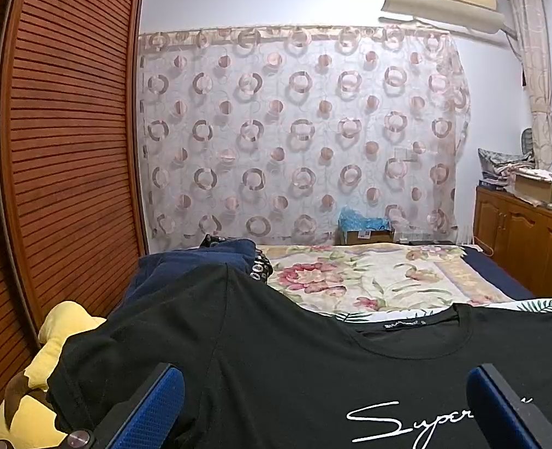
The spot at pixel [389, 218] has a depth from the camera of 8 feet.
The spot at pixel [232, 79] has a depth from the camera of 7 feet.
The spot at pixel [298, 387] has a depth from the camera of 1 foot.
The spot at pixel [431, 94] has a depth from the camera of 7 feet.
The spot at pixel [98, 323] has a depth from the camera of 2 feet.
